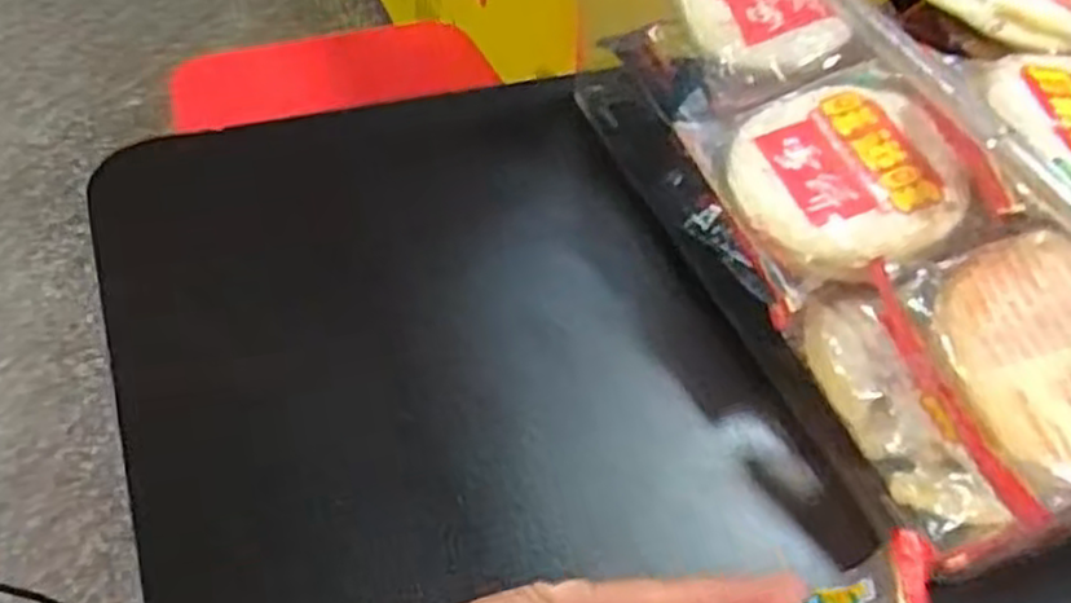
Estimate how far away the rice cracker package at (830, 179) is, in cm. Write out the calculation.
Edge pixels: (755, 268), (998, 161)
Actual span ≈ 9.6 cm
Apparent span = √((998 − 755)² + (268 − 161)²) = 266 px
Focal length ≈ 930 px
Depth = focal length × actual span ÷ apparent span = 930 × 9.6 ÷ 266 = 33.6 cm
